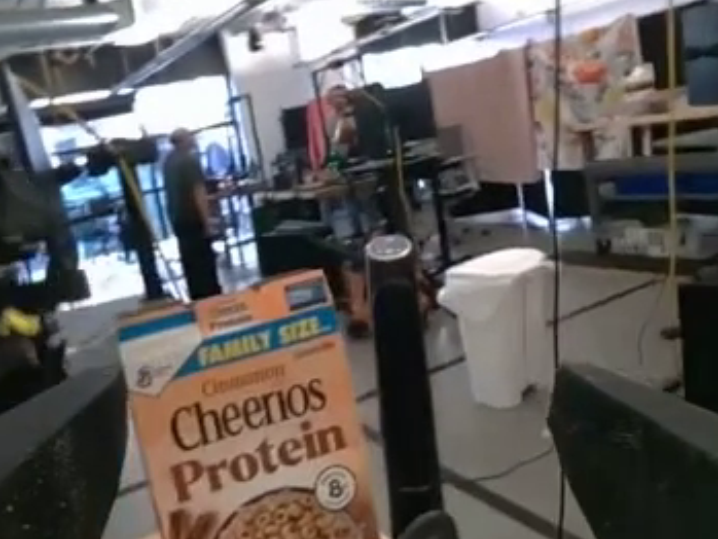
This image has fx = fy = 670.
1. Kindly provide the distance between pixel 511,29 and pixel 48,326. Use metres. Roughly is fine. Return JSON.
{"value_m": 5.71}
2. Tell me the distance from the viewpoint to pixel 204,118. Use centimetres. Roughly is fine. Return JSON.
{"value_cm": 539}
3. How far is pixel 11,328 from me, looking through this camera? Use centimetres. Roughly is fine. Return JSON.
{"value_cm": 47}
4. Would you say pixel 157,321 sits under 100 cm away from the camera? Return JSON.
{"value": true}
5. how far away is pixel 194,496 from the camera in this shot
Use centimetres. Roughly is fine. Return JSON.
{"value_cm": 58}
